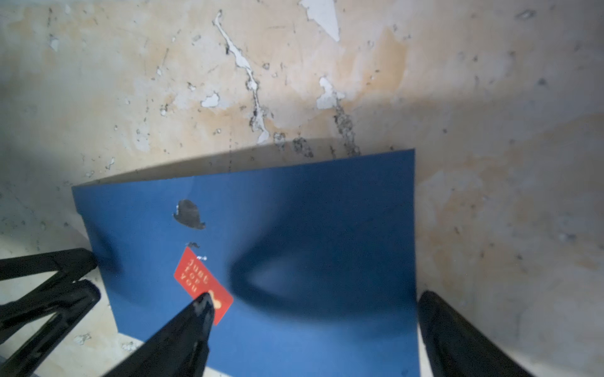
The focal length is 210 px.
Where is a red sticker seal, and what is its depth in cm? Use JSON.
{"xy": [193, 276], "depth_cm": 12.3}
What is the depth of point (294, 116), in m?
0.094
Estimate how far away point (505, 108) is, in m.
0.073
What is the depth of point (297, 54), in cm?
8.8
